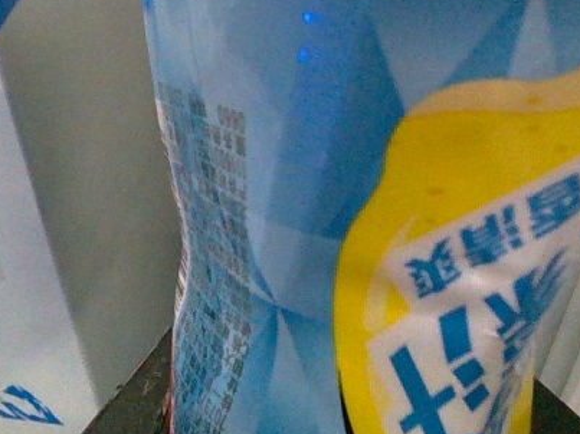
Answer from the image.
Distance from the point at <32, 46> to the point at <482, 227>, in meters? 0.302
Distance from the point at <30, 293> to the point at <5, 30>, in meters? 0.175
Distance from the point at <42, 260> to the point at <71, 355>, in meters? 0.086
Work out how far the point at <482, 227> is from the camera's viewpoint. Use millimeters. 58
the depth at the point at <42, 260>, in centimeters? 35.3
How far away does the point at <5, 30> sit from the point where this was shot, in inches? 10.7
